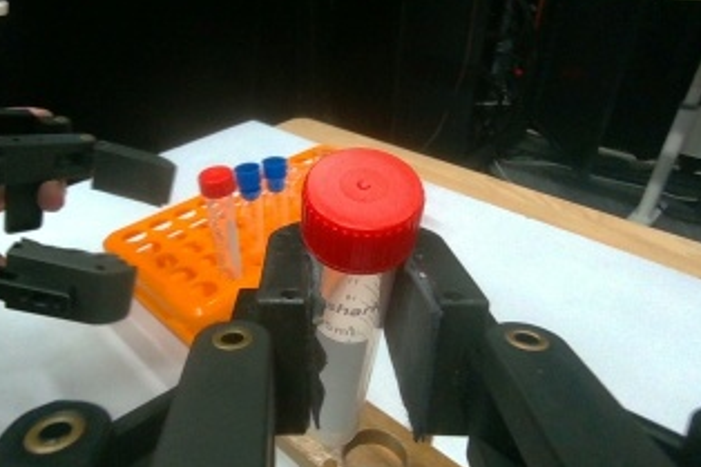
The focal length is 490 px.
Q: Quick one: in the image, is the red cap near (365, 195) right of the orange rack near (186, 291) or left of it?
A: Right
Q: Along the camera's depth axis, is the orange rack near (186, 291) closer or farther than the red cap near (365, 195)?
A: Farther
Q: If someone slid the red cap near (365, 195) over to the orange rack near (186, 291), would it travel up or down in the frame?
A: Down
